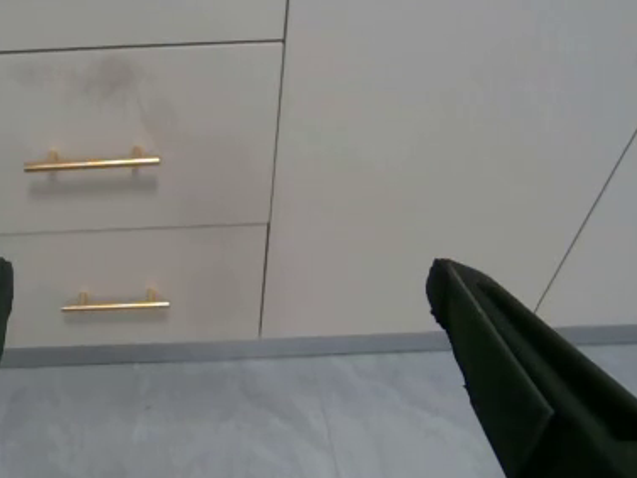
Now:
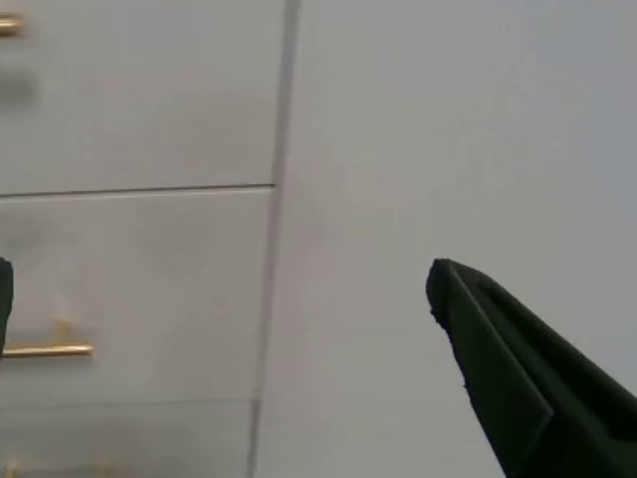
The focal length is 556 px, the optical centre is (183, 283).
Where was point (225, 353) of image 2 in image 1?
[246, 182]
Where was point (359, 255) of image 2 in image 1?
[335, 96]
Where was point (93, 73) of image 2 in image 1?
out of view
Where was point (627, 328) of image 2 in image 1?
[526, 167]
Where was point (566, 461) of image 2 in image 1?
on the gripper
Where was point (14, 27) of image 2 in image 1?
out of view
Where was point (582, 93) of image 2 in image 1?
out of view
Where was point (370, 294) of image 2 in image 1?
[345, 130]
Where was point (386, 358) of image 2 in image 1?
[358, 191]
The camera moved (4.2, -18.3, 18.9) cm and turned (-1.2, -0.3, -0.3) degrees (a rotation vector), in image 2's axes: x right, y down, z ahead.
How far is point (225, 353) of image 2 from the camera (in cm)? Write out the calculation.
Same point in image 1: (246, 182)
Lens distortion: small
With the camera's turn undone = (246, 182) rotated by (1.2, 0.3, 0.3) degrees = (250, 170)
Parallax in y = 170 − 353 = -183 px
Pixels from centre = 170 − 283 = -113 px
Depth = (focal length × move down − pixels from centre × move ahead) / parallax = (556 × (-18.3) − (-113) × 18.9) / (-183) = (-10174.8 − (-2135.7)) / (-183) = -8039.1 / (-183) = 43.9 cm
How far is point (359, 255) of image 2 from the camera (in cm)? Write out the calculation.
Same point in image 1: (335, 96)
Lens distortion: small
With the camera's turn undone = (335, 96) rotated by (1.2, 0.3, 0.3) degrees = (340, 83)
Parallax in y = 83 − 255 = -172 px
Pixels from centre = 83 − 283 = -200 px
Depth = (focal length × move down − pixels from centre × move ahead) / parallax = (556 × (-18.3) − (-200) × 18.9) / (-172) = (-10174.8 − (-3780)) / (-172) = -6394.8 / (-172) = 37.2 cm
